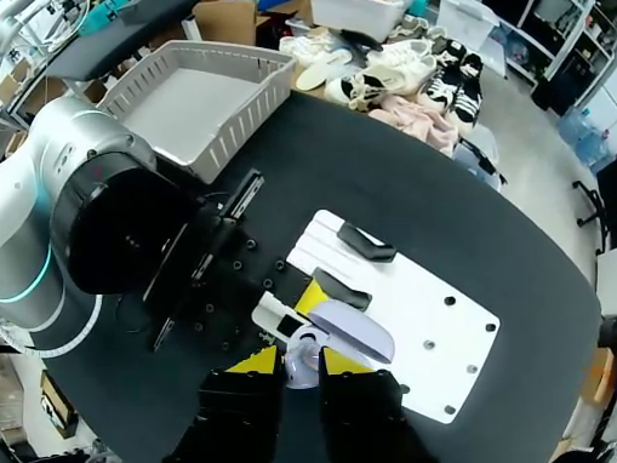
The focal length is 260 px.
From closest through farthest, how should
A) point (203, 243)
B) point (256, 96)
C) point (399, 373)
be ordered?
1. point (203, 243)
2. point (399, 373)
3. point (256, 96)

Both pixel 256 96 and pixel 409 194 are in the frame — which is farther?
pixel 409 194

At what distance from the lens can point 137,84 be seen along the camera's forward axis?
385 mm

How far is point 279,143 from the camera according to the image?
1.199 feet

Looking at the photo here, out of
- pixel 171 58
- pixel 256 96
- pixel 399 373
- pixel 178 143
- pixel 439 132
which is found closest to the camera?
pixel 399 373

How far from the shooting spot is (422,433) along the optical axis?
0.228 metres

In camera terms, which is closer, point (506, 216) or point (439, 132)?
point (506, 216)

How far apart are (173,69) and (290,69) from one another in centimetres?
32.4

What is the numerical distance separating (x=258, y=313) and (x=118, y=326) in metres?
0.222

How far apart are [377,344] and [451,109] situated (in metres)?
0.821

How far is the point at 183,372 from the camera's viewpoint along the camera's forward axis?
0.259m

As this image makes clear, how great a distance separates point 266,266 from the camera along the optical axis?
5.49 inches

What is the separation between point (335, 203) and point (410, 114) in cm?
46.1

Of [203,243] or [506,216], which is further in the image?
[506,216]

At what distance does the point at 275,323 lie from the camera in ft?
0.895

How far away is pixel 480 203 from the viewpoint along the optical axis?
0.332 metres

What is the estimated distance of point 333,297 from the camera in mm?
260

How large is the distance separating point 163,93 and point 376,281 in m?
0.546

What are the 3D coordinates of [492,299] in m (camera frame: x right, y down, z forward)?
(0.261, 0.090, 0.283)

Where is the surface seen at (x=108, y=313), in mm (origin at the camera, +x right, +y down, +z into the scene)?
(-299, 116, 281)

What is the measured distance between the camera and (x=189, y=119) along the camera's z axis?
39.3cm

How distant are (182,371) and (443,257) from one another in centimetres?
37.0

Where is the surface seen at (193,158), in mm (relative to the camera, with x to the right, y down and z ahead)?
(-133, -88, 268)
